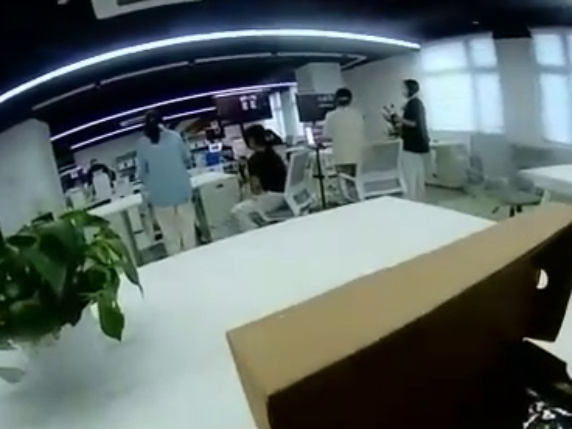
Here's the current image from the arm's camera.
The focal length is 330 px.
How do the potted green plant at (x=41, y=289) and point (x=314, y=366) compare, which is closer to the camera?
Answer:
Point (x=314, y=366).
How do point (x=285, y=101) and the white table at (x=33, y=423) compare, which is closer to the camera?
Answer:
The white table at (x=33, y=423).
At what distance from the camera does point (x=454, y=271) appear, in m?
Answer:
About 0.130 m.
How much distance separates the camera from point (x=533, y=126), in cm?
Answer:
About 339.2 cm.
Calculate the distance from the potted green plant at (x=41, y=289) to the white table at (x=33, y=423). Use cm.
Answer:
About 25.1 cm.
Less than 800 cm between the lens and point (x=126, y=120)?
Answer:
Yes.
